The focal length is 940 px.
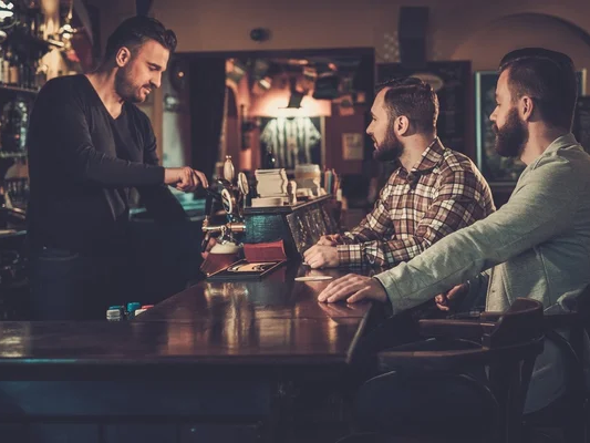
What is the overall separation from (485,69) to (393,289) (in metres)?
6.80

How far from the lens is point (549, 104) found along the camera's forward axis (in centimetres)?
276

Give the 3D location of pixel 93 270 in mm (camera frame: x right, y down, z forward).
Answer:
(-716, 175, 3344)

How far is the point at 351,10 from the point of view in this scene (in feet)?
28.9

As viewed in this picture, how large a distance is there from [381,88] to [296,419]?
5.13ft

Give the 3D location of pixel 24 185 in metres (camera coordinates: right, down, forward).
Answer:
(-1.96, -0.26, 6.81)

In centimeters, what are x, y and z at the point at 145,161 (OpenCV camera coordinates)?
(-61, -25, 387)

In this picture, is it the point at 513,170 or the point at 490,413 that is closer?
the point at 490,413

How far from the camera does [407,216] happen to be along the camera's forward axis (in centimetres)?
386

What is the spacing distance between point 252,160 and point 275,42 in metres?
6.66

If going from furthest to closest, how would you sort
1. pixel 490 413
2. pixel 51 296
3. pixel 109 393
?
pixel 51 296 → pixel 490 413 → pixel 109 393

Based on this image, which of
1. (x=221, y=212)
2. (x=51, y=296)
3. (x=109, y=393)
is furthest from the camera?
(x=221, y=212)

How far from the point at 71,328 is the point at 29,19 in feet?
16.7

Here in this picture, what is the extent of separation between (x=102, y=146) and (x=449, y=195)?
1.30 meters

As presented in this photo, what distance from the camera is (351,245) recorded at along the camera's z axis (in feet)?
11.8

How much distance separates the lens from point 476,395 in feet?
7.70

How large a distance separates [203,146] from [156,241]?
610cm

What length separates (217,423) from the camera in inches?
71.1

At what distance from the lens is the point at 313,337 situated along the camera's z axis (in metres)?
1.92

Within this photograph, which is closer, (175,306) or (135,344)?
(135,344)

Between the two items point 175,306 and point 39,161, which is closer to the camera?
point 175,306

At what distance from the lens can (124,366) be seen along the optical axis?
5.66 ft

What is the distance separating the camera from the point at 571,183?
2547 mm
